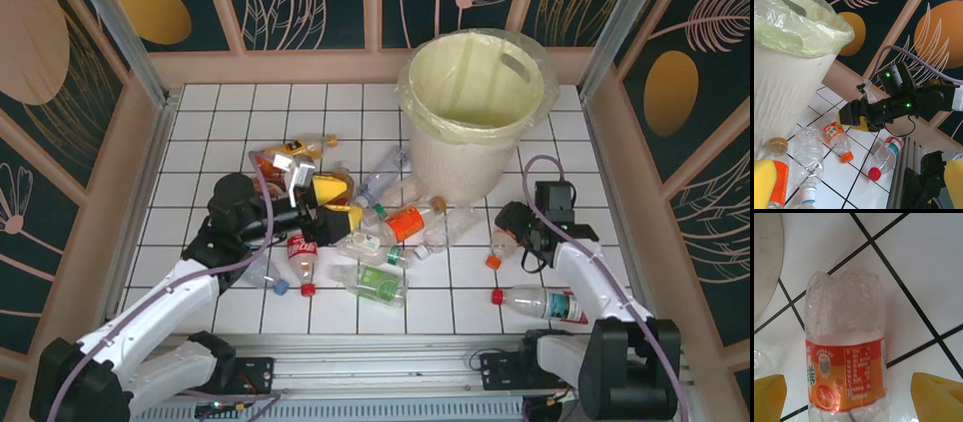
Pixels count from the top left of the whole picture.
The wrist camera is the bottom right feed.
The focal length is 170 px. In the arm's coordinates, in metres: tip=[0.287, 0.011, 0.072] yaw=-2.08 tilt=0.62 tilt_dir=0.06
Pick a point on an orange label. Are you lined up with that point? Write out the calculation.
Orange label: at (844, 361)
Where the gripper would land, going straight down: (853, 377)
Gap right in the picture ~ -0.004 m
Gap up in the picture ~ 0.010 m
Picture right, in the arm's axes = (cos(yaw), sin(yaw)) = (cos(-2.08), sin(-2.08)) = (-0.487, -0.873)
Picture up, in the arm's axes = (-sin(yaw), cos(yaw)) = (0.873, -0.487)
Move = gap right * picture right + gap up * picture up = -0.004 * (-0.487, -0.873) + 0.010 * (0.873, -0.487) = (0.011, -0.001) m
Target = tip + move = (0.287, 0.011) + (0.011, -0.001) = (0.298, 0.010) m
Distance to move = sqrt(0.011**2 + (-0.001)**2) = 0.011 m
Lined up (within 0.02 m)? 0.011 < 0.02, so yes
